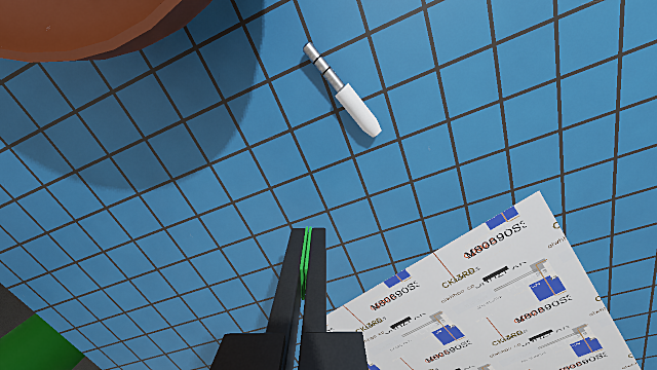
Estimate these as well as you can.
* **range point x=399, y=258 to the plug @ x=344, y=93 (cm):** 13
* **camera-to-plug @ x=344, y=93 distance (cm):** 13
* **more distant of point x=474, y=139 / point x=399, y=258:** point x=399, y=258
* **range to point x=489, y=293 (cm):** 19
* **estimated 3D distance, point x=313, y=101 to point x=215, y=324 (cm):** 22
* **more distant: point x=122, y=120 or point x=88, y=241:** point x=88, y=241
